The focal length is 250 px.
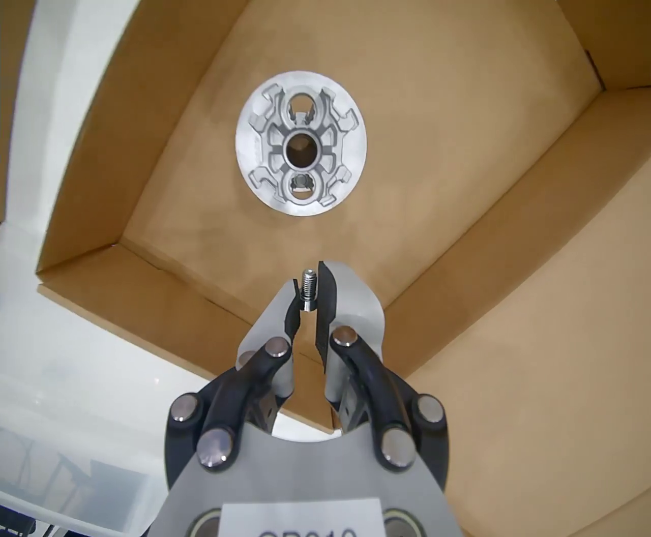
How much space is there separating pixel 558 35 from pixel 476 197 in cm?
11.1

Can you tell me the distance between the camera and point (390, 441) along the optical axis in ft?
0.185

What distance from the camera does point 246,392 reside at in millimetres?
72

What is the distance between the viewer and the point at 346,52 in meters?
0.136

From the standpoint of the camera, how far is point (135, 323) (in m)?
0.143

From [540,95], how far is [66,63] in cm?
30.1

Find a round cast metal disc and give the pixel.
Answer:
[299, 150]

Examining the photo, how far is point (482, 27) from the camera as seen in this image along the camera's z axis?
13.1cm

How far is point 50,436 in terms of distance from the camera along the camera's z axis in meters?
0.276

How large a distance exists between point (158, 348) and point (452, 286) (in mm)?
198

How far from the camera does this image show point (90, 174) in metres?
0.111

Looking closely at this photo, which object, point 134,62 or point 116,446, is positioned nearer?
point 134,62

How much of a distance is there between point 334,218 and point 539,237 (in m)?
0.134

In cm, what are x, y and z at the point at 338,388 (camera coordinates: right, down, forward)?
(0.8, 4.5, 9.0)

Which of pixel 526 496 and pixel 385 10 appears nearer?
pixel 385 10

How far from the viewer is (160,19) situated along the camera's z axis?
88mm

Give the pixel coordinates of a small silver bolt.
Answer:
(308,290)

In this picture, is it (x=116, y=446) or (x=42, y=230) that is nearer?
(x=42, y=230)

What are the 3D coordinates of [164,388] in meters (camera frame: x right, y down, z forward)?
(-0.156, 0.125, 0.250)
